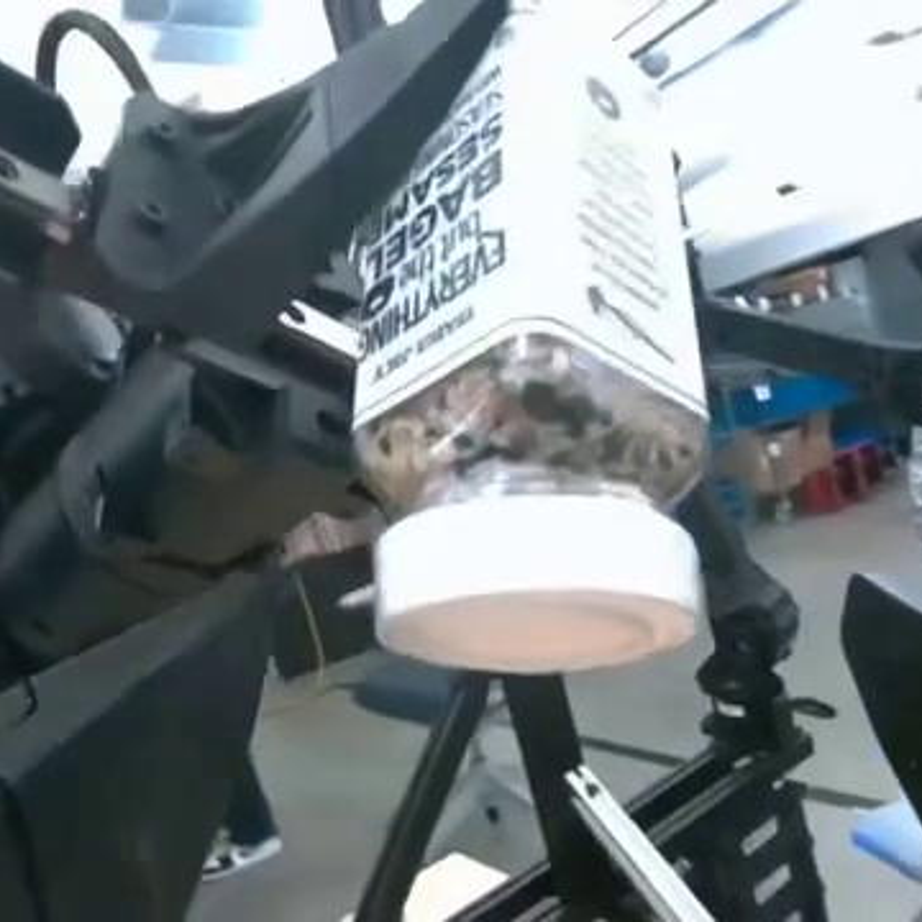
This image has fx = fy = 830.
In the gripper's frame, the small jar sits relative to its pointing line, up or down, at 1 in up.
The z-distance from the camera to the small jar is 4 in.
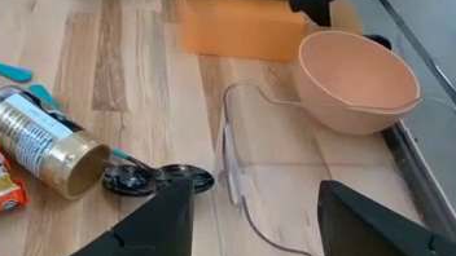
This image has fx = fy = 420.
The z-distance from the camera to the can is 14 in.
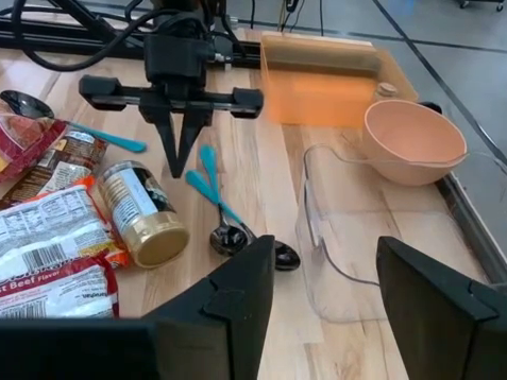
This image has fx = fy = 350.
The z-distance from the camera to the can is 13 in.
